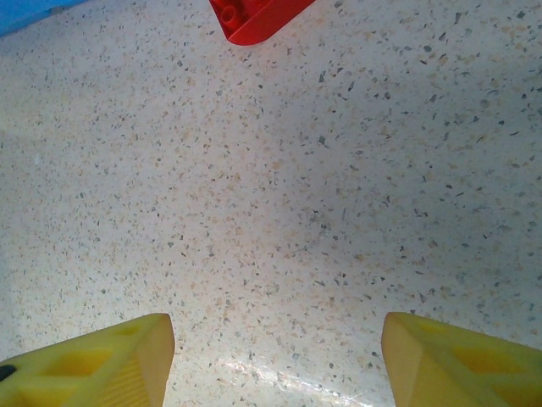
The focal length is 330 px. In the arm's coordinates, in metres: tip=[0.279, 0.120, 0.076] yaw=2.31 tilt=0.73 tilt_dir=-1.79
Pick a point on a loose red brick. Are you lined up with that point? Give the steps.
Loose red brick: pixel (254, 15)
Going straight down, the gripper lands at: (342, 296)
Gap right in the picture ≈ -0.033 m
Gap up in the picture ≈ 0.136 m
Picture right, in the arm's axes = (cos(yaw), sin(yaw)) = (cos(2.31), sin(2.31)) = (-0.674, 0.739)
Picture up, in the arm's axes = (-sin(yaw), cos(yaw)) = (-0.739, -0.674)
Move = gap right × picture right + gap up × picture up = -0.033 × (-0.674, 0.739) + 0.136 × (-0.739, -0.674) = (-0.078, -0.116) m
Goal = tip + move = (0.279, 0.120) + (-0.078, -0.116) = (0.201, 0.004) m
Length of the move = √((-0.078)² + (-0.116)²) = 0.140 m
Lined up (within 0.02 m)? 0.140 ≥ 0.02, so no
